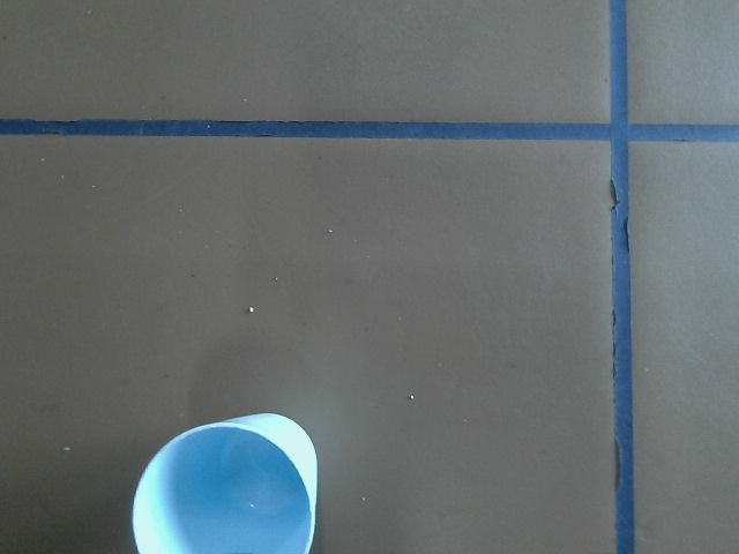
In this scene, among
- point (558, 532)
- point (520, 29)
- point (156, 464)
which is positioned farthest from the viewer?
point (520, 29)

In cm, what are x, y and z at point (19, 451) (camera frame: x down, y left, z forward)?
(10.3, 20.5, 30.9)

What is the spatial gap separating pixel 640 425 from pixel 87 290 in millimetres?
328

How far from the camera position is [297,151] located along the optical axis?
1.044ft

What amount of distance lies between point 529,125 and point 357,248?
0.125m

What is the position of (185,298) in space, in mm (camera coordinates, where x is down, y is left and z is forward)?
(14, 109, 314)

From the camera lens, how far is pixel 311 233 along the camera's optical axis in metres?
0.314

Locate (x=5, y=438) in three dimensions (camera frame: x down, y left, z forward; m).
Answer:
(0.095, 0.214, 0.310)

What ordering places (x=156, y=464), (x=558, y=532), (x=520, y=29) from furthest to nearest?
(x=520, y=29) > (x=558, y=532) > (x=156, y=464)

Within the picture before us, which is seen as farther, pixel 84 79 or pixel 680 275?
pixel 84 79

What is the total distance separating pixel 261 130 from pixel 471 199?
13.1cm

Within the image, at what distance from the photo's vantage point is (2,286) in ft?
1.043

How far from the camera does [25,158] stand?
1.062 feet

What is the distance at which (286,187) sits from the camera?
1.039 ft

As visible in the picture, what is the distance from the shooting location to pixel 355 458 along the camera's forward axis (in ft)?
0.995

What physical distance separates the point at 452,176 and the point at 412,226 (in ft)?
0.124

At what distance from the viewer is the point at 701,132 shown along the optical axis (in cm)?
31.0

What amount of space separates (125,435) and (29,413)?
5.9 cm

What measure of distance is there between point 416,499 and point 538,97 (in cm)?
24.3

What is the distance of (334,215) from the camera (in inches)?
12.39

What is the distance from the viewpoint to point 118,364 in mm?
312

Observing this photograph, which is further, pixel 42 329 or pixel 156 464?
pixel 42 329
